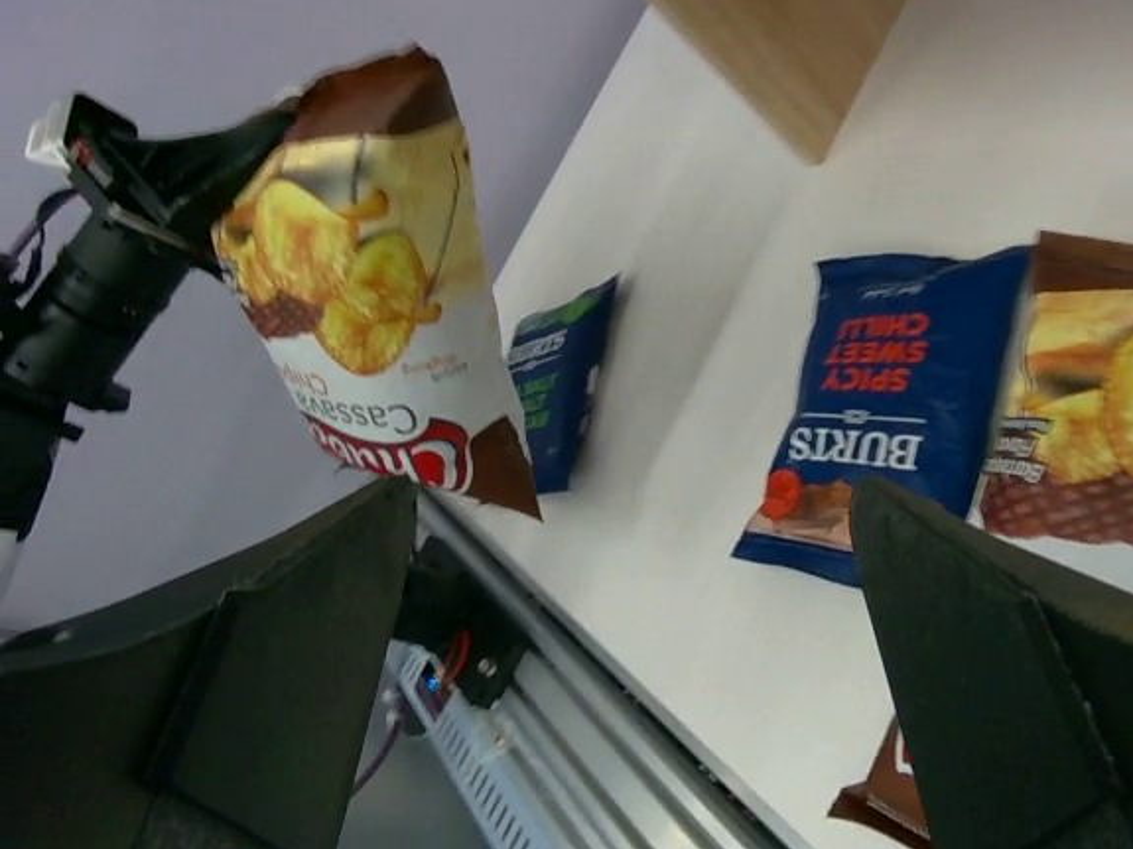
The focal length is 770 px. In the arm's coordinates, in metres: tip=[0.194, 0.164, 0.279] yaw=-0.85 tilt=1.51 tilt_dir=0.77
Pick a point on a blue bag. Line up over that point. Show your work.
Blue bag: at (913, 329)
Where the gripper would land: (1093, 716)
Error right in the picture ~ -0.019 m
Error up in the picture ~ 0.196 m
Picture right, in the arm's axes = (cos(yaw), sin(yaw)) = (cos(-0.85), sin(-0.85)) = (0.660, -0.751)
Picture up, in the arm's axes = (-sin(yaw), cos(yaw)) = (0.751, 0.660)
Move = error right * picture right + error up * picture up = -0.019 * (0.660, -0.751) + 0.196 * (0.751, 0.660) = (0.135, 0.144) m
New position = tip + move = (0.194, 0.164) + (0.135, 0.144) = (0.329, 0.308) m
Length of the move = sqrt(0.135**2 + 0.144**2) = 0.197 m
Lined up before the move (within 0.02 m)? 0.197 >= 0.02, so no
